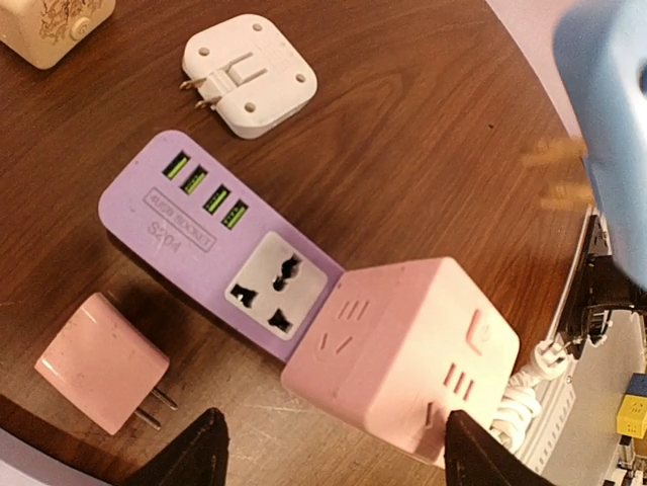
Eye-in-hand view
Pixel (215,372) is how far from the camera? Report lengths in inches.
5.9 inches.

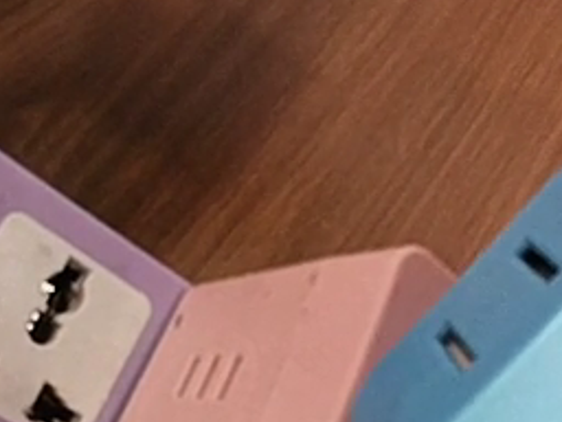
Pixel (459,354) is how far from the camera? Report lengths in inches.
3.0 inches.

